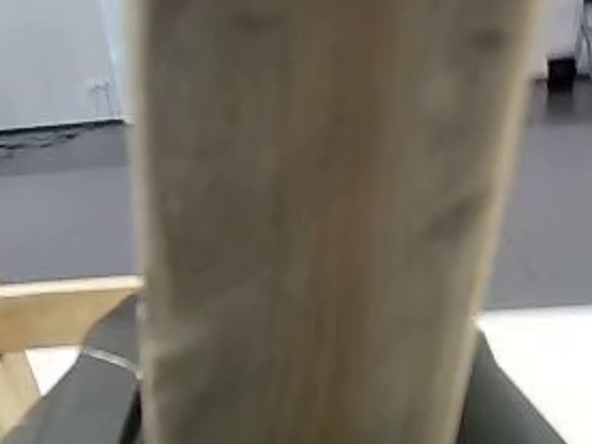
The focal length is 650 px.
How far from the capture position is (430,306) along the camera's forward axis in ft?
0.188

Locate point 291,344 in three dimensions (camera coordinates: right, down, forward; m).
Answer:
(0.000, 0.011, 0.057)

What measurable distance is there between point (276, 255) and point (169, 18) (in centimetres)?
2.1

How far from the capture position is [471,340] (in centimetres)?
6.0

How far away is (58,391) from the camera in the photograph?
6.7 cm

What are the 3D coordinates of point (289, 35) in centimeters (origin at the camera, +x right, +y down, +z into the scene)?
(0.0, -1.4, 5.0)

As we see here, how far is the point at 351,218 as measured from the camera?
54mm

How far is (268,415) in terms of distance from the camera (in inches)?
2.29

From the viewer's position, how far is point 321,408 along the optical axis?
5.8 centimetres

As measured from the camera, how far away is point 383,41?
50 millimetres

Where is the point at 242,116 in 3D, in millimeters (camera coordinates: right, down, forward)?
(-4, -8, 51)

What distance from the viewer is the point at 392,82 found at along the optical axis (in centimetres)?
5.1

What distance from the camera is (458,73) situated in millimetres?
51

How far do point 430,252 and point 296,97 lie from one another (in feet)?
0.058
